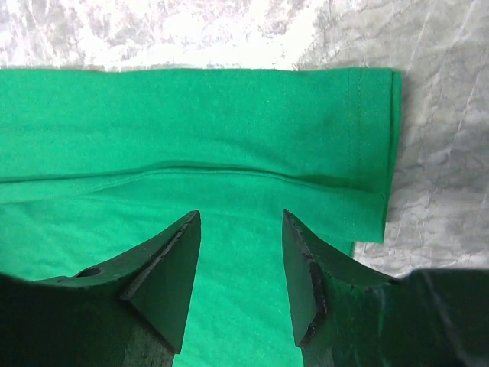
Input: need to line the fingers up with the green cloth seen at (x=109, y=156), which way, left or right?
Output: Left
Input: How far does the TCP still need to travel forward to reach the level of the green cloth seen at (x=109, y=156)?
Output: 8.6 cm
